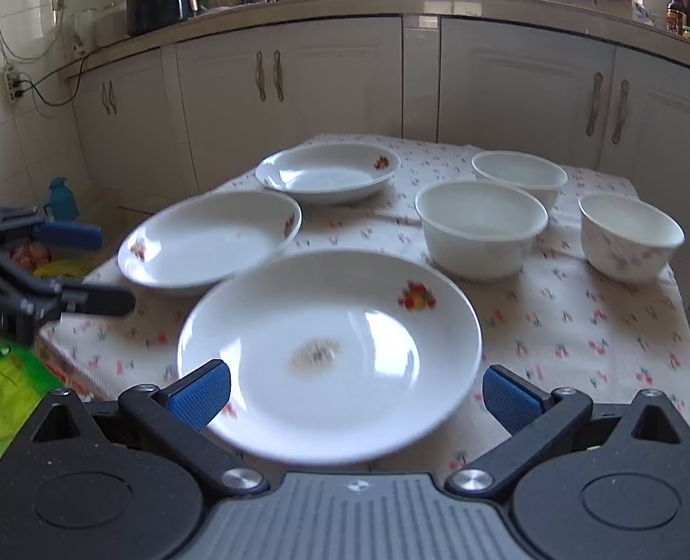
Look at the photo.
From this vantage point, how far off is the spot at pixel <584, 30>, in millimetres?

It's about 531 mm away.

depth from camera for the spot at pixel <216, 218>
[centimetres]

Roughly 41.2 cm from the viewpoint.

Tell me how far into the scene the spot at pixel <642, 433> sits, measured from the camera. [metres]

It's 0.069 m away.

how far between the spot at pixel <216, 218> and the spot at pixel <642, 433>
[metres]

0.416 m or so.

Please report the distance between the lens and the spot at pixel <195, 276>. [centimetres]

The depth is 33.0 cm.

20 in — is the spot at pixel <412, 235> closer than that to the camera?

yep

